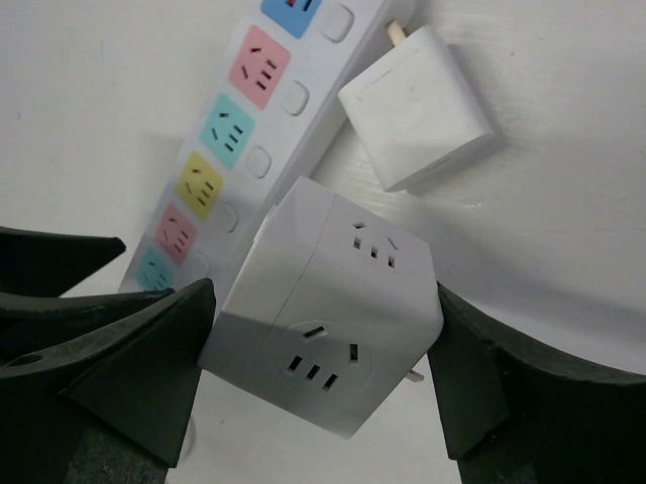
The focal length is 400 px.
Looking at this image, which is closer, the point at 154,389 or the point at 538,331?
the point at 154,389

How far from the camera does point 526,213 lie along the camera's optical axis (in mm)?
188

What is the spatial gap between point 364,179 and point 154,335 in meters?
0.154

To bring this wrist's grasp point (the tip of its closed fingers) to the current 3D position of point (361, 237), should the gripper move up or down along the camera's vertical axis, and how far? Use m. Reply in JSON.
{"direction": "up", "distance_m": 0.019}

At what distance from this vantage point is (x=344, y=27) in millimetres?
188

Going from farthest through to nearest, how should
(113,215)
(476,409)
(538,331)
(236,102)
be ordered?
(113,215) > (236,102) > (538,331) > (476,409)

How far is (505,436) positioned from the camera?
7.7cm

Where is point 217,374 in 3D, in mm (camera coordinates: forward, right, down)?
(128, -37, 44)

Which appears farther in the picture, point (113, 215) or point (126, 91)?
point (113, 215)

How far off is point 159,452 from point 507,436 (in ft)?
0.282

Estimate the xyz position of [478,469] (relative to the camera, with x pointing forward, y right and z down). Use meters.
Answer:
(0.091, 0.034, 0.053)

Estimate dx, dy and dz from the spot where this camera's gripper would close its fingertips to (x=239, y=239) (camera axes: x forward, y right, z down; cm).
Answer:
(9.4, -5.1, -1.9)

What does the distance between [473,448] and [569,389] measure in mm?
48

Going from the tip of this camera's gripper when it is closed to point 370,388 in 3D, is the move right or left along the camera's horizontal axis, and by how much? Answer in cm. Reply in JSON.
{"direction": "right", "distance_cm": 1.8}

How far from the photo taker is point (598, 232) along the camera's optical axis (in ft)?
0.572

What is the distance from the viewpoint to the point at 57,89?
1.239 ft

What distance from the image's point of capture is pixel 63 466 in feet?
0.231

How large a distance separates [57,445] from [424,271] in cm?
10.5

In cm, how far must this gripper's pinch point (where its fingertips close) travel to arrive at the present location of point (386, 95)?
9.7

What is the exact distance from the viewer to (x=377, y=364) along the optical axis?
120mm

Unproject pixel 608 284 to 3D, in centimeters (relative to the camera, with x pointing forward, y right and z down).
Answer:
(17.5, 12.3, 2.0)

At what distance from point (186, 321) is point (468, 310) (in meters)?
0.084

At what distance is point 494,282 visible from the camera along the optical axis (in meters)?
0.199

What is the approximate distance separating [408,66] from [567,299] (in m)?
0.130

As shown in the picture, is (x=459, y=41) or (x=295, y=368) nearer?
(x=295, y=368)

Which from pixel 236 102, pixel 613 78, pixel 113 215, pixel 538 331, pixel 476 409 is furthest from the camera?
pixel 113 215

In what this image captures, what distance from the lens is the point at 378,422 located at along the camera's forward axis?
0.799 ft
